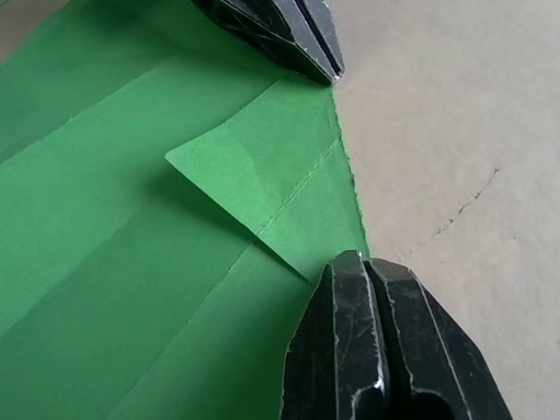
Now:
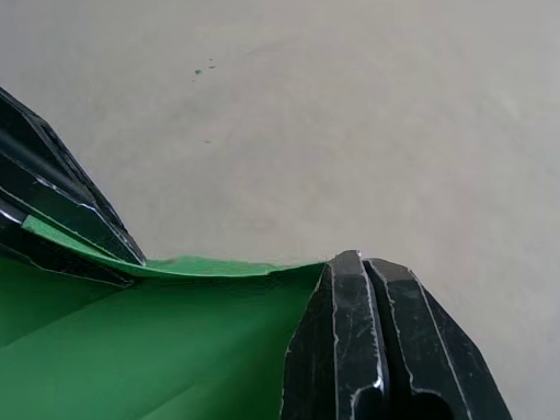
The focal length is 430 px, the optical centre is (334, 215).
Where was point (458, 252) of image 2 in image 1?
[426, 51]
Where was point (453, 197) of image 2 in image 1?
[425, 12]
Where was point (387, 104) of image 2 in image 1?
out of view
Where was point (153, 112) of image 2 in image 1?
out of view
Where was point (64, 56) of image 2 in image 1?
out of view
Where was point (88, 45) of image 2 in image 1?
out of view
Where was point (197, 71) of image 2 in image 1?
out of view
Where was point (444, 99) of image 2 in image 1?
out of view
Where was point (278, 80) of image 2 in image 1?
out of view
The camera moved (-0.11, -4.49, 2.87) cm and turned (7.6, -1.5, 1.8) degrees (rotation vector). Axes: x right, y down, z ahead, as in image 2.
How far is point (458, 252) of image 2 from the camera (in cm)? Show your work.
Match in image 1: (426, 51)
Lens distortion: small
Without the rotation = (426, 51) rotated by (-7.6, 1.5, -1.8) degrees = (430, 110)
Parallax in y = 110 − 252 = -142 px
Pixels from centre = 110 − 215 = -105 px
Depth = (focal length × move down − pixels from centre × move ahead) / parallax = (430 × (-4.49) − (-105) × 2.87) / (-142) = (-1930.7 − (-301.35)) / (-142) = -1629.35 / (-142) = 11.5 cm
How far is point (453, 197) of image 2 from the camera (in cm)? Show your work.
Match in image 1: (425, 12)
Lens distortion: small
Without the rotation = (425, 12) rotated by (-7.6, 1.5, -1.8) degrees = (427, 74)
Parallax in y = 74 − 197 = -123 px
Pixels from centre = 74 − 215 = -141 px
Depth = (focal length × move down − pixels from centre × move ahead) / parallax = (430 × (-4.49) − (-141) × 2.87) / (-123) = (-1930.7 − (-404.67)) / (-123) = -1526.03 / (-123) = 12.4 cm
